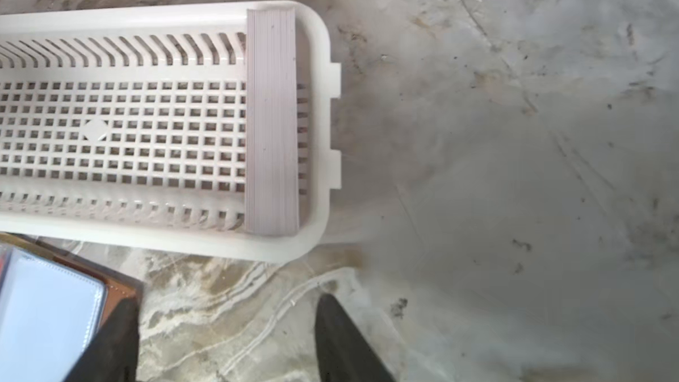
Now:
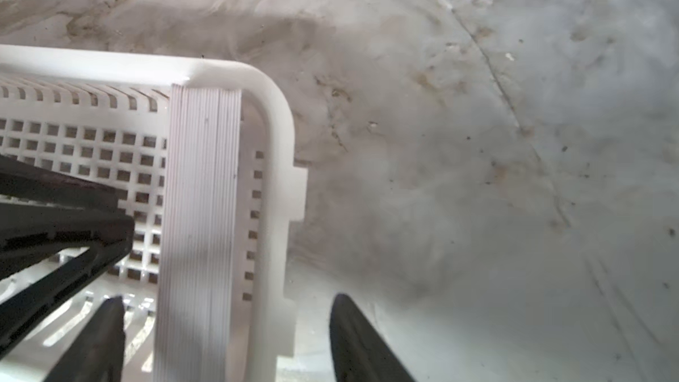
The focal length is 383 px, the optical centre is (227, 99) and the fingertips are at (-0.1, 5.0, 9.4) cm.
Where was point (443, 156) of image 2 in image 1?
[438, 72]
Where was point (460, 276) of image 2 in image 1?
[460, 157]
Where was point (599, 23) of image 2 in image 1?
out of view
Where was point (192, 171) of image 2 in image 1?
[264, 58]
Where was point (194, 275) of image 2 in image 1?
[271, 123]
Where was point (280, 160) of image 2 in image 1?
[320, 62]
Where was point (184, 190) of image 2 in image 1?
[260, 71]
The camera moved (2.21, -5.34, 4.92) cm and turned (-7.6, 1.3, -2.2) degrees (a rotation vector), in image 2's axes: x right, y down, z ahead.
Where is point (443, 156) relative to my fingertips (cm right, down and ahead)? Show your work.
Same point in image 1: (438, 72)
Lens distortion: small
Corrected for the turn = (438, 72) rotated by (7.6, -1.3, 2.2) degrees = (432, 29)
Shift in y = 29 - 156 = -127 px
Pixels from centre = 29 - 99 = -70 px
Depth = (focal length · move down - pixels from centre · move ahead) / shift = (383 · (-5.34) - (-70) · 4.92) / (-127) = (-2045.22 - (-344.4)) / (-127) = -1700.82 / (-127) = 13.4 cm
Right of the camera = (x - centre x) · depth / focal length = (443 - 227) · 13.4 / 383 = 7.6 cm
Down from the camera = (y - centre y) · depth / focal length = (156 - 99) · 13.4 / 383 = 2.0 cm
Offset = (right, down, depth) - fingertips = (7.6, 2.0, 13.4) - (-0.1, 5.0, 9.4) = (7.7, -3.0, 4.0) cm
Is that point where the fingertips would close? no
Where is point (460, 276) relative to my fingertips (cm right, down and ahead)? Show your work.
Same point in image 1: (460, 157)
Lens distortion: small
Corrected for the turn = (460, 157) rotated by (7.6, -1.3, 2.2) degrees = (444, 114)
Shift in y = 114 - 276 = -162 px
Pixels from centre = 114 - 99 = 15 px
Depth = (focal length · move down - pixels from centre · move ahead) / shift = (383 · (-5.34) - 15 · 4.92) / (-162) = (-2045.22 - 73.8) / (-162) = -2119.02 / (-162) = 13.1 cm
Right of the camera ≈ 8.0 cm
Down from the camera ≈ 5.7 cm
Offset = (right, down, depth) - fingertips = (8.0, 5.7, 13.1) - (-0.1, 5.0, 9.4) = (8.1, 0.7, 3.7) cm
Is that point where the fingertips would close? no
